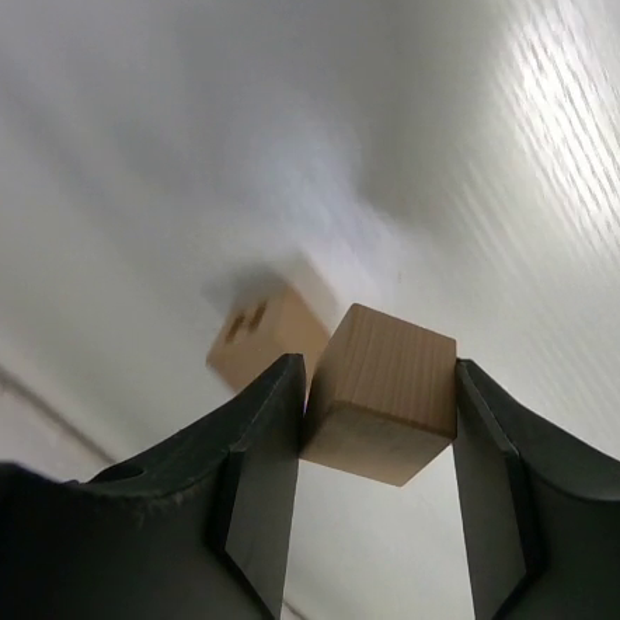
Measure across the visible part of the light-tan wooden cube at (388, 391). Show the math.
Actual size ~ 3.9 cm
Edges: (364, 476), (409, 323)
Size in pixels = sqrt((409 - 364)**2 + (476 - 323)**2) = 159 px
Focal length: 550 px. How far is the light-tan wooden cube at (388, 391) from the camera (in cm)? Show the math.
Distance from the camera = focal length * actual size / size in pixels = 550 * 3.9 / 159 = 13.5 cm
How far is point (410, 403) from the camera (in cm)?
12.5
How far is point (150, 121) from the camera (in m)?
0.170
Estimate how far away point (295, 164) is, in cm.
17.5
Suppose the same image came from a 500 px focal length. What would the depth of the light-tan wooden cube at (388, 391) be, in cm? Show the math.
Distance from the camera = focal length * actual size / size in pixels = 500 * 3.9 / 159 = 12.3 cm
